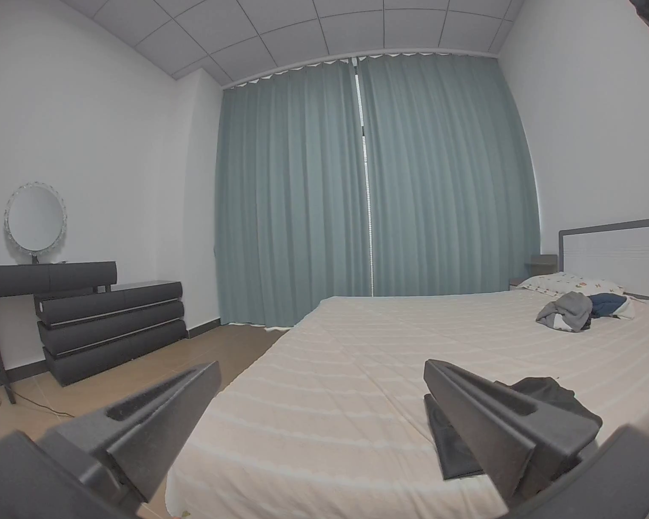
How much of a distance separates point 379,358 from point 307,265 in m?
1.468

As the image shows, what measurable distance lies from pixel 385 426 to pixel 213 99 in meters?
3.125

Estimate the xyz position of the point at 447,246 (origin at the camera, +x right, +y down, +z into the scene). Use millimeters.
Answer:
(1064, -113, 1773)

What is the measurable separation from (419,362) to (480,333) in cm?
35.8

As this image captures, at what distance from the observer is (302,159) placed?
2.032 metres

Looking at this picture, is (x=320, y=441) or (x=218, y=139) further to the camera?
(x=218, y=139)

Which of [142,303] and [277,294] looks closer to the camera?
[142,303]

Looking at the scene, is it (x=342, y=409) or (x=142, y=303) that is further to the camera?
(x=142, y=303)

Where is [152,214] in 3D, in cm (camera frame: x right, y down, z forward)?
(-170.6, -44.9, 182.6)

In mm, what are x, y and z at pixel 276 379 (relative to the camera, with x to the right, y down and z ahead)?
(-123, 309, 518)

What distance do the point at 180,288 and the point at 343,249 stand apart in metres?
1.546

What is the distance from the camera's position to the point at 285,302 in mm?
2092

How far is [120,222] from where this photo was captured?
147.6 centimetres

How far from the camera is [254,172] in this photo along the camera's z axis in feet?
7.026

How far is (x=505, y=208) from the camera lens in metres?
1.653

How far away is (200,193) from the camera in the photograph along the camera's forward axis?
6.630 ft

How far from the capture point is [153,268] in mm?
1846

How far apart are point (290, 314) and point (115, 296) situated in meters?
1.487

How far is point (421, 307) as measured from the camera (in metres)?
1.230

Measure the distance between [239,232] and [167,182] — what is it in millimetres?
908

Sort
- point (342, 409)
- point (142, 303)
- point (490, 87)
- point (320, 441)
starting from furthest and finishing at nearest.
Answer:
point (490, 87), point (142, 303), point (342, 409), point (320, 441)

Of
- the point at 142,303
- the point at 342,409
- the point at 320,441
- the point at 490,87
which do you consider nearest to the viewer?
the point at 320,441

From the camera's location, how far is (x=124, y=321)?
4.027 feet
